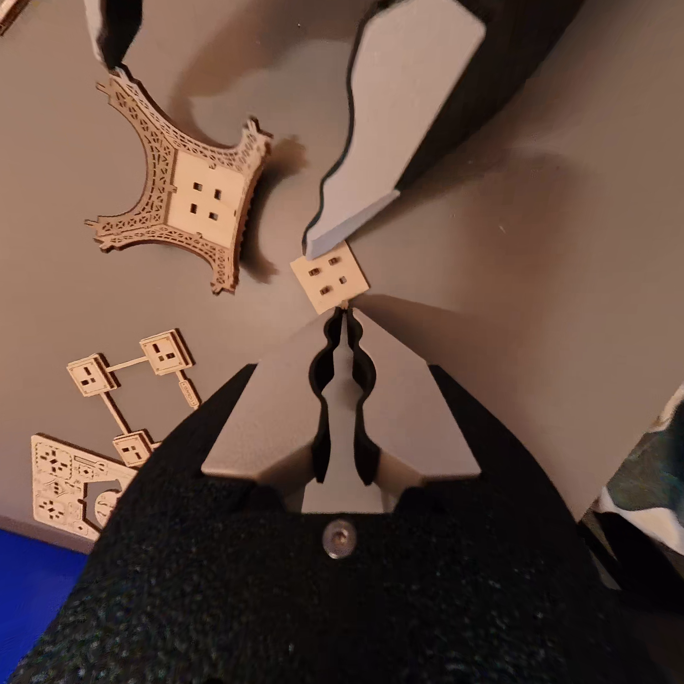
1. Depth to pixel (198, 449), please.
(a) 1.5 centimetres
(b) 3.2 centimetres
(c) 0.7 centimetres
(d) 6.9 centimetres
(d)
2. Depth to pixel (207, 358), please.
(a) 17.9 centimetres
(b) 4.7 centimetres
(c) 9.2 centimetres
(a)
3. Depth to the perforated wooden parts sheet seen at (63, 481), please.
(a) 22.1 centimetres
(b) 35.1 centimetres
(a)
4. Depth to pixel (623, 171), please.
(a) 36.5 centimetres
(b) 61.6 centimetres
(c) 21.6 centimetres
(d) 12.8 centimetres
(d)
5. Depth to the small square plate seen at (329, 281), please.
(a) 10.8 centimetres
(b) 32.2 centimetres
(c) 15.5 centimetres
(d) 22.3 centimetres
(c)
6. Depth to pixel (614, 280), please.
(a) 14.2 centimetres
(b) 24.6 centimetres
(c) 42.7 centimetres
(a)
